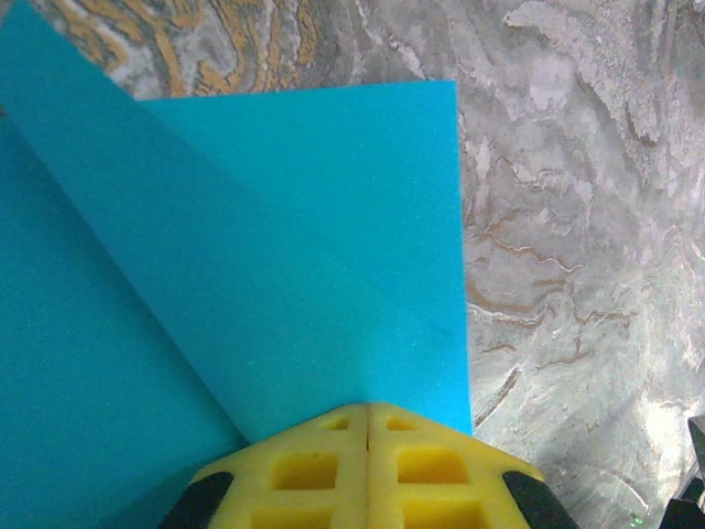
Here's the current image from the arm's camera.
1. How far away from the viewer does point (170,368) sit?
~6.4 cm
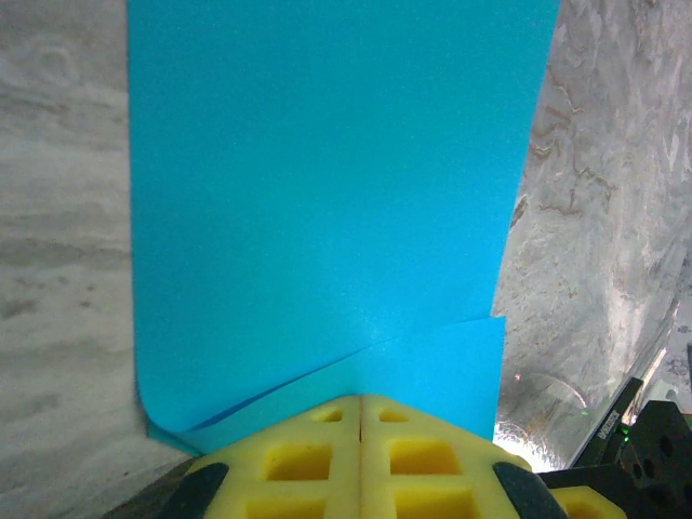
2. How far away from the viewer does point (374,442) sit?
~6.9 cm
